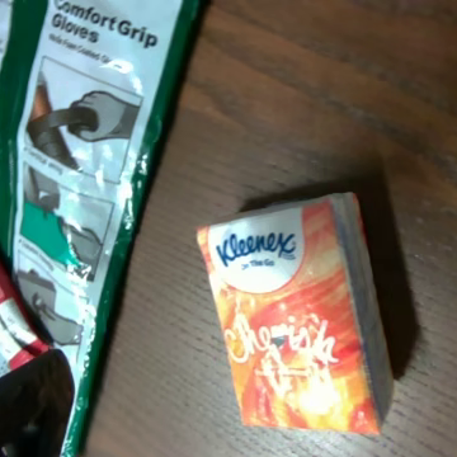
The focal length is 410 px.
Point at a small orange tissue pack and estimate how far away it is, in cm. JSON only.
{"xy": [287, 260], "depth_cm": 12.5}
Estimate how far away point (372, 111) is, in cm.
13.6
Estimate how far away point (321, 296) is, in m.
0.12
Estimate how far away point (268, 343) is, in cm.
13.3
